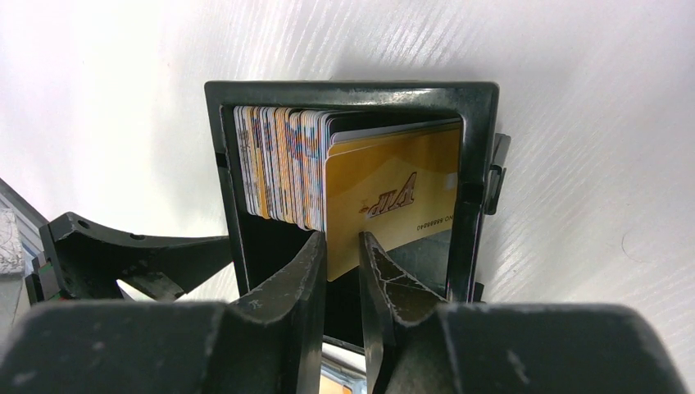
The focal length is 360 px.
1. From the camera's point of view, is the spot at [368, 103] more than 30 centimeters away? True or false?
false
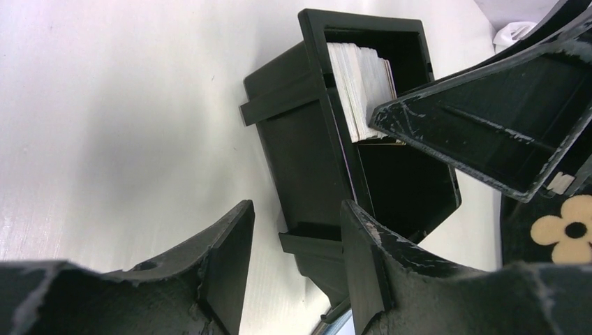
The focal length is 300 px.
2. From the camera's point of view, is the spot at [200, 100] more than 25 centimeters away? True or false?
false
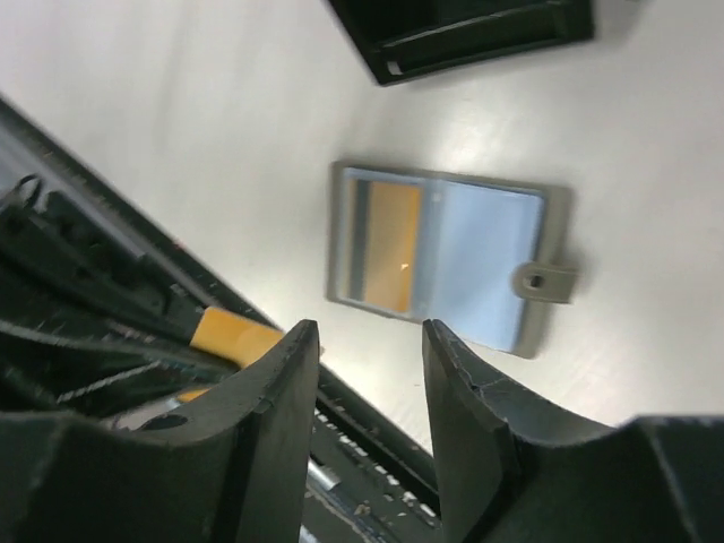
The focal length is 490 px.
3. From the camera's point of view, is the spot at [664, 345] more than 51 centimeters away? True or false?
false
